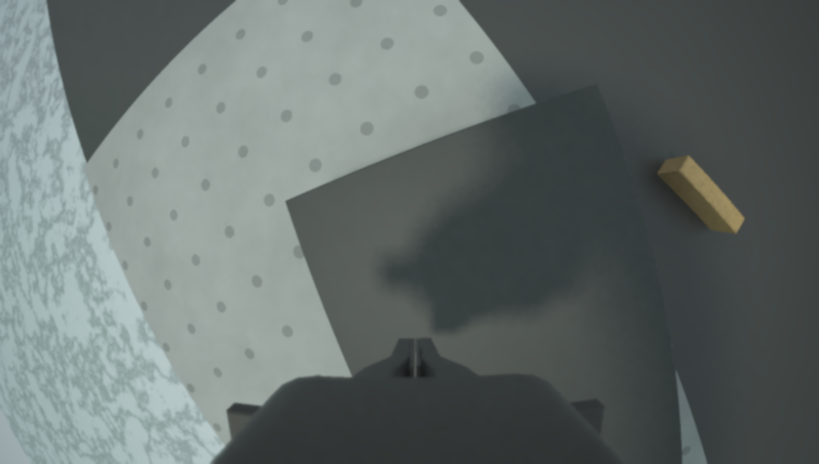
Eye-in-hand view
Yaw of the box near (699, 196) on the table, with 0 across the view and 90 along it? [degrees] About 38°
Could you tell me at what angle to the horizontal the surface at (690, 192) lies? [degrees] About 90°
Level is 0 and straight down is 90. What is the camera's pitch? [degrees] About 80°
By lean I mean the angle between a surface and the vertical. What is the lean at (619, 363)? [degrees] About 90°
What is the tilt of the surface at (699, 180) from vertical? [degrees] About 90°
